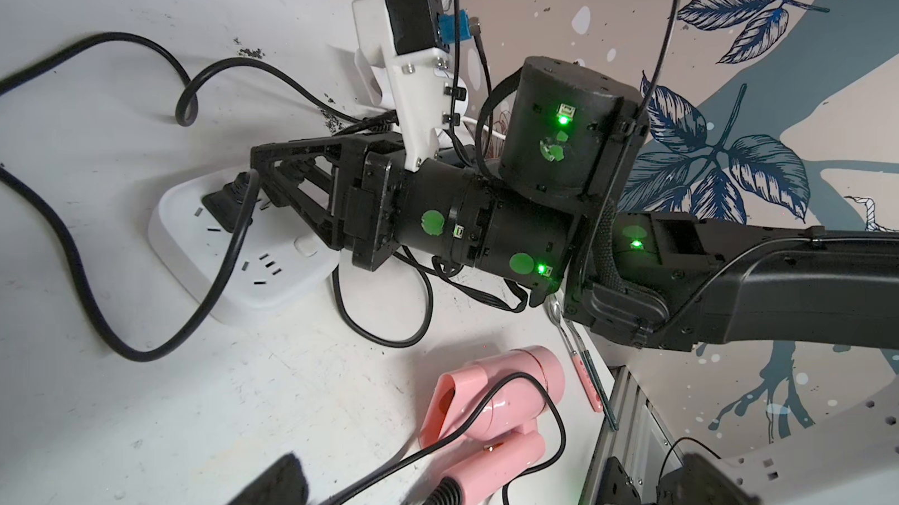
whats the distance gripper tips -> the pink blow dryer at (507, 427)
Answer in a sentence.
=> The Euclidean distance from the gripper fingertips to the pink blow dryer at (507, 427) is 26.3 cm.
Does the end effector need a leftward or rightward shift to align with the white power strip at (284, 258)? Answer in a sentence.
=> Aligning the TCP with the white power strip at (284, 258) requires a shift to the left.
How far forward, along the gripper's axis, is the white power strip at (284, 258) from the tips of the jaws? Answer in a sentence.
=> Counting only the direction the gripper points, the white power strip at (284, 258) is ahead of the jaw tips by 17.8 cm.
